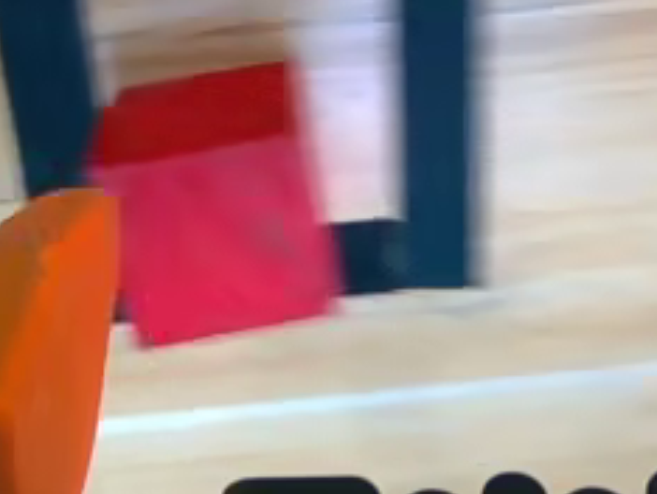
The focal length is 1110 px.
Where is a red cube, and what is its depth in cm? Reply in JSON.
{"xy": [200, 164], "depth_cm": 19.5}
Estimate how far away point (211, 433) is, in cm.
27.3
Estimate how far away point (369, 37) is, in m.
0.234
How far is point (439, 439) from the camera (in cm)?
28.1
